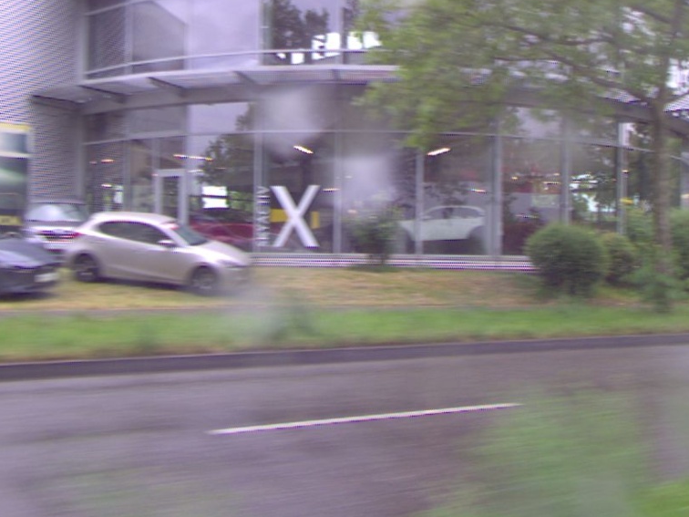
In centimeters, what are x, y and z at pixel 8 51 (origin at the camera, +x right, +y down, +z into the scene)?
(-1032, -610, 2740)

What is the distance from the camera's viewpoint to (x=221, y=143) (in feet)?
128

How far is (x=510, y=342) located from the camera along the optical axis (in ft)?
40.6

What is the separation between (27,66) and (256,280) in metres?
12.7

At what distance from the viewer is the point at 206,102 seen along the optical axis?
93.8ft

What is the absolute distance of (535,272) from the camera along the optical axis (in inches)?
880

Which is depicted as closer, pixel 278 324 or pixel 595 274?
pixel 278 324

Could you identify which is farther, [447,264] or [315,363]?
[447,264]

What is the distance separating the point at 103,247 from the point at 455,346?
31.4 feet

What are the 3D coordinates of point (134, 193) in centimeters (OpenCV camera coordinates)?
(-713, -211, 3036)

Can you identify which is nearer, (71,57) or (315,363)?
(315,363)

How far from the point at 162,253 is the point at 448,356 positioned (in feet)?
28.9

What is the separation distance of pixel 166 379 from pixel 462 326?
4.27 m

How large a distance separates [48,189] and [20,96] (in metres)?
2.89

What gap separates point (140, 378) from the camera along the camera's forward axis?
32.6 ft

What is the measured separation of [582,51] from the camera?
18.8 metres

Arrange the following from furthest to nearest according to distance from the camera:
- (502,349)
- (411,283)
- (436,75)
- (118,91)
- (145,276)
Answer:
(118,91) > (411,283) > (145,276) > (436,75) > (502,349)

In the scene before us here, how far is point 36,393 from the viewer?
30.7 feet

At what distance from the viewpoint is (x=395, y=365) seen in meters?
11.6

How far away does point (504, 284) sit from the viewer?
2154 cm

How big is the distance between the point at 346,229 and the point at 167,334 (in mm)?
12763

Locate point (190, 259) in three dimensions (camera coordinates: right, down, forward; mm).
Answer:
(-3184, 18, 18613)

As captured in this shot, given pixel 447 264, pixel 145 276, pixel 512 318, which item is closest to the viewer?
pixel 512 318
